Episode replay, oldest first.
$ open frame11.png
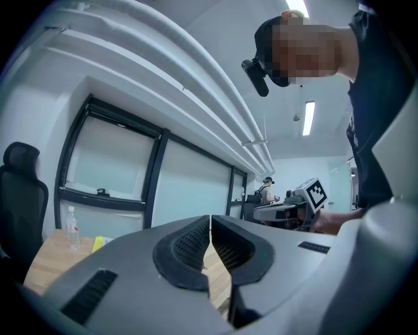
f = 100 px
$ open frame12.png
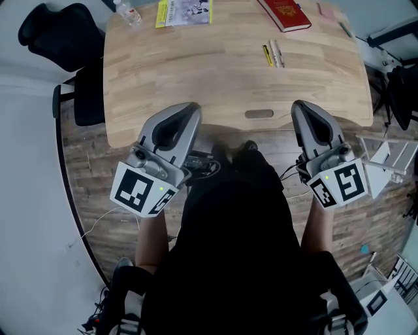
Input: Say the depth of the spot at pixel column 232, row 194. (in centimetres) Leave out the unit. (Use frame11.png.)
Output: 250
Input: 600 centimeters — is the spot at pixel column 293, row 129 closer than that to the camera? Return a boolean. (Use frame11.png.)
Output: true
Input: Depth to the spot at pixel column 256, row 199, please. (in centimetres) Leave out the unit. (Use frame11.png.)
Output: 211
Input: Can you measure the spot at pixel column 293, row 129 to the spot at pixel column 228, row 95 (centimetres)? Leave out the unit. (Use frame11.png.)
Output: 333
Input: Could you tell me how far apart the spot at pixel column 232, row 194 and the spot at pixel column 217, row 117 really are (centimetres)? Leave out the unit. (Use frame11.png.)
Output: 196
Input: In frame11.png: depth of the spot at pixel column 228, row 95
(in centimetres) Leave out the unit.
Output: 80
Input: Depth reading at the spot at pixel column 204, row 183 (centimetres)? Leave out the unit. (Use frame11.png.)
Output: 170
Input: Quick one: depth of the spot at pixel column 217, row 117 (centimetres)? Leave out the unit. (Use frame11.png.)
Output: 119
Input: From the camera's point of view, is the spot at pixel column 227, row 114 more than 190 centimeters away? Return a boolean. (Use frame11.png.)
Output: false
